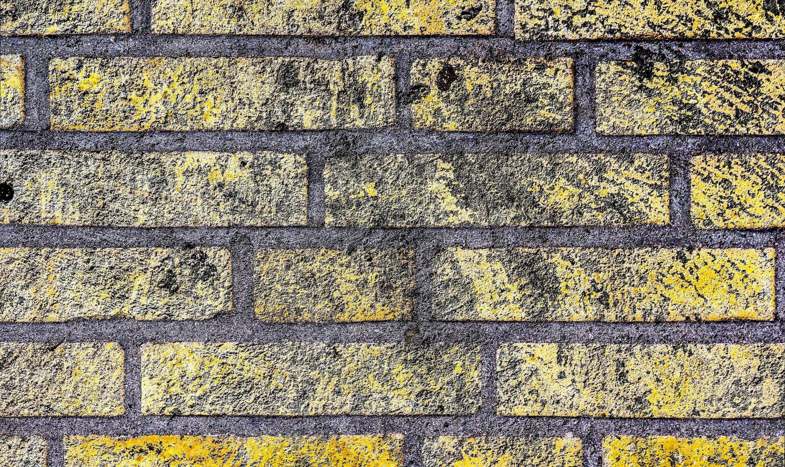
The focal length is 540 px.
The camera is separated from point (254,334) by 35.1 centimeters.
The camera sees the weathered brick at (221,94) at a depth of 34.8 centimeters.
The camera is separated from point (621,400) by 35.4 centimeters.
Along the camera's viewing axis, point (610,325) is 35.1 centimeters out.
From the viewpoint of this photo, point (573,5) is 35.3 centimeters away.
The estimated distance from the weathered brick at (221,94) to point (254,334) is 15.6 centimeters.
